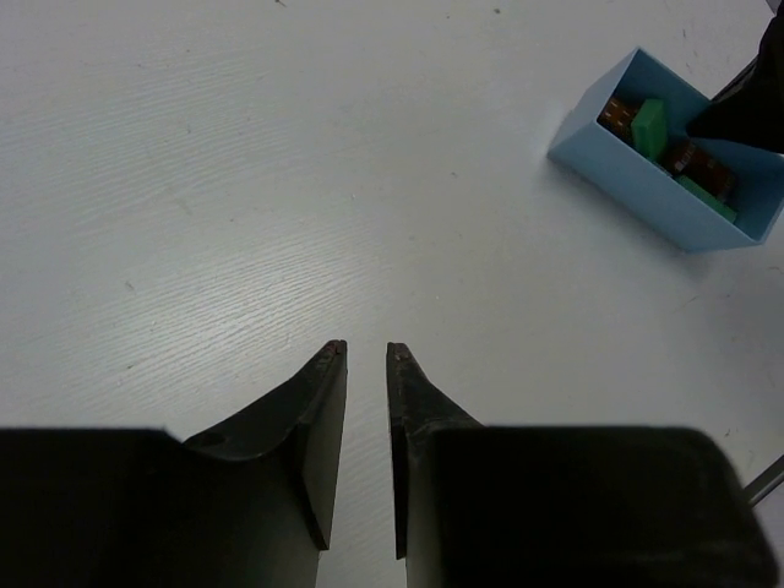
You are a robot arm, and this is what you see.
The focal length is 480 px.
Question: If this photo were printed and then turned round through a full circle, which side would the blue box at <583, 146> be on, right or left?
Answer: right

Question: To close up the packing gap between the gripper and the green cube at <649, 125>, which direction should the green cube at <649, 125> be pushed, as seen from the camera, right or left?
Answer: left

